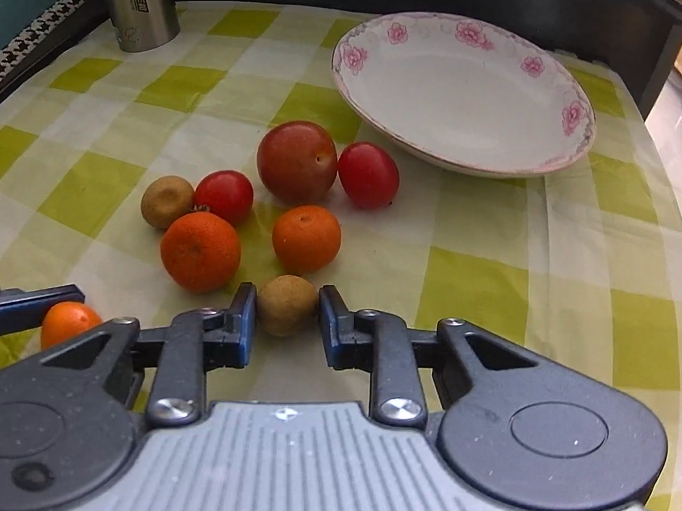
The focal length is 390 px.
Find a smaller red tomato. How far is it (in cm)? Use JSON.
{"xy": [225, 192], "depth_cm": 19.1}
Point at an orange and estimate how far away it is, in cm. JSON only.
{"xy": [202, 246], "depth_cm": 16.0}
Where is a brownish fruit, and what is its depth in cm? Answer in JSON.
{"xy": [286, 303], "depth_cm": 13.2}
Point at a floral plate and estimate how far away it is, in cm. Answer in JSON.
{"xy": [475, 100], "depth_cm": 24.9}
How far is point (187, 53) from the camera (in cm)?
32.7
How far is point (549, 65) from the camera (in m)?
0.24
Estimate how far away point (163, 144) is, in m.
0.25
